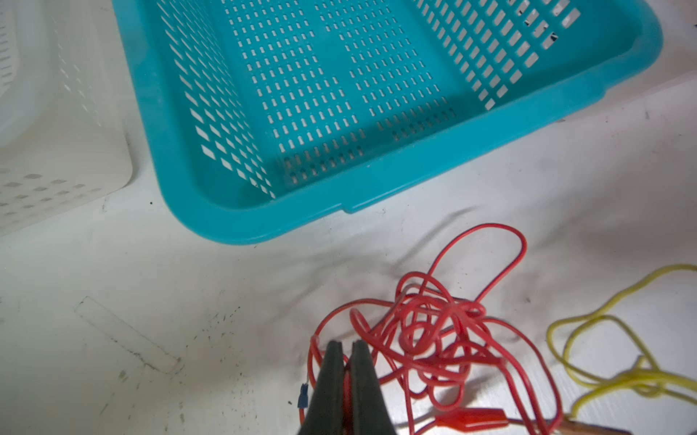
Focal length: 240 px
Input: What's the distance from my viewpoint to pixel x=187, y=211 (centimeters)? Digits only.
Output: 9.0
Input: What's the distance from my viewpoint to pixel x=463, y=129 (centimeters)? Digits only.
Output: 10.6
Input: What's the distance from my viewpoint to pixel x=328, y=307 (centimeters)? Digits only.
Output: 18.2
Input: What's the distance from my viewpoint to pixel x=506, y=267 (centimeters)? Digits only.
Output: 19.7
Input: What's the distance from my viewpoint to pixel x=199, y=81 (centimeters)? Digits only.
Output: 14.5
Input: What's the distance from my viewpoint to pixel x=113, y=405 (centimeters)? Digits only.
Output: 16.0
